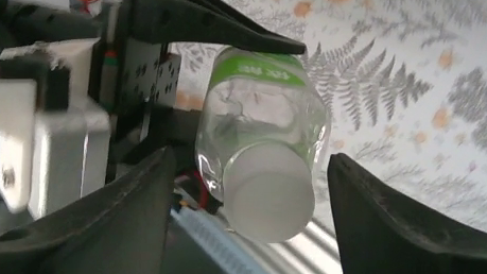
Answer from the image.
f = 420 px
The left/right displacement of the white cap @ (270,198) relative to the tool tip is 0.7 centimeters right.
Looking through the camera, the white cap @ (270,198) is about 14.0 centimeters away.
